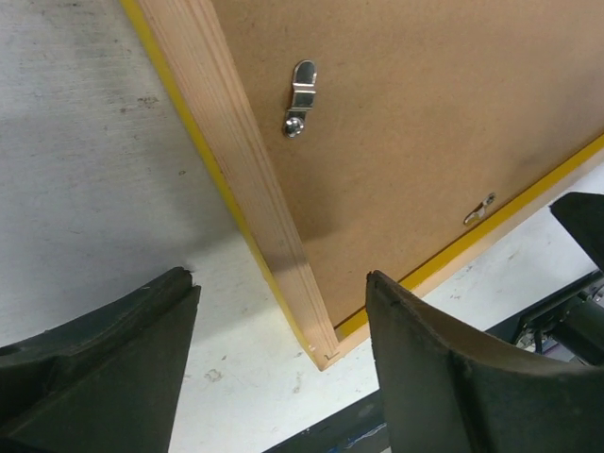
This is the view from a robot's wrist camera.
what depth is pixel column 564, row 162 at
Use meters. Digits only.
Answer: 0.248
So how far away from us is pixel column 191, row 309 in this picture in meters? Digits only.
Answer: 0.140
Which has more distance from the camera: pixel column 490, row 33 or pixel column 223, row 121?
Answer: pixel column 490, row 33
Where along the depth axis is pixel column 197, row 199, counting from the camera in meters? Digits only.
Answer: 0.137
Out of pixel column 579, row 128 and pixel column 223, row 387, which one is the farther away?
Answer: pixel column 579, row 128
